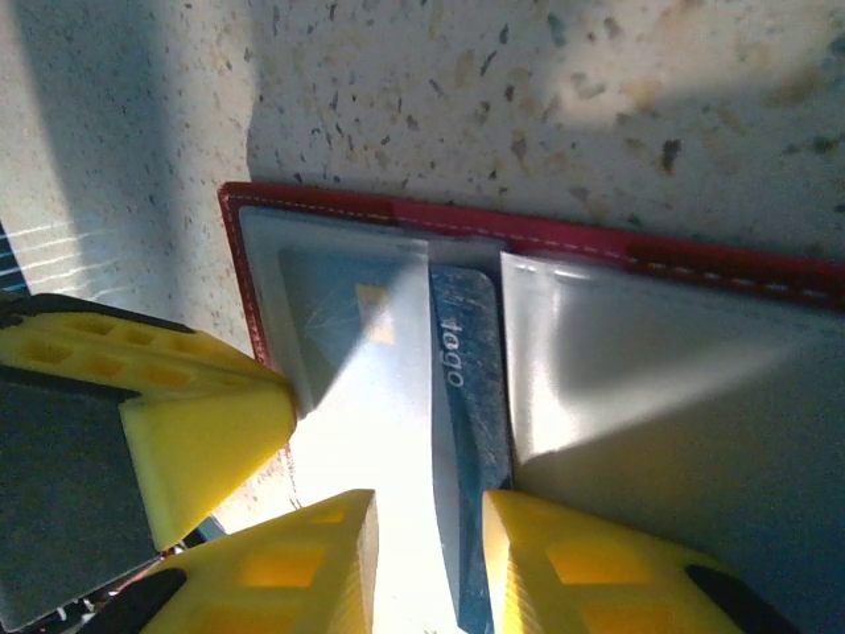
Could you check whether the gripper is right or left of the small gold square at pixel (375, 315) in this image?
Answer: Right.
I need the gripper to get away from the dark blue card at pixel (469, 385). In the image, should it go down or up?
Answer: Down.
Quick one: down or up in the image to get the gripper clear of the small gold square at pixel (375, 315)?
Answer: Down.
